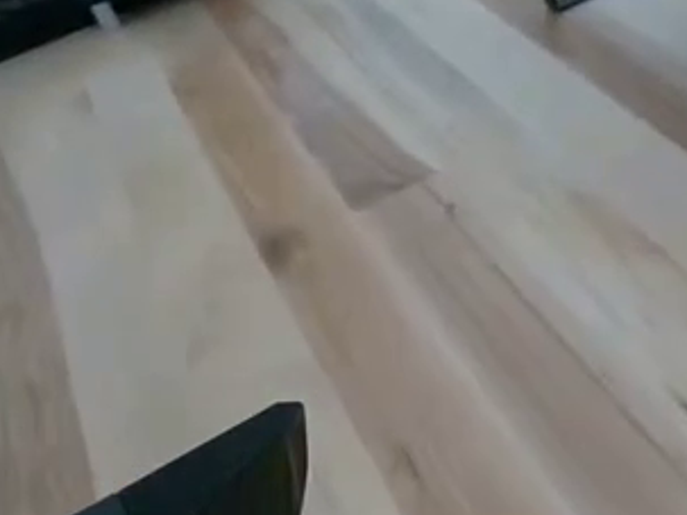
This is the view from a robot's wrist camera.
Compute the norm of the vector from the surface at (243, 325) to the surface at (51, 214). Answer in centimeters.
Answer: 14.4 cm.
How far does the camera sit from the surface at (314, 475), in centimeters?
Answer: 24.0 cm.
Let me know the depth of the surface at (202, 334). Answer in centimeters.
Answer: 29.9 cm.
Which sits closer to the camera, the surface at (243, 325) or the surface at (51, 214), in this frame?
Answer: The surface at (243, 325).
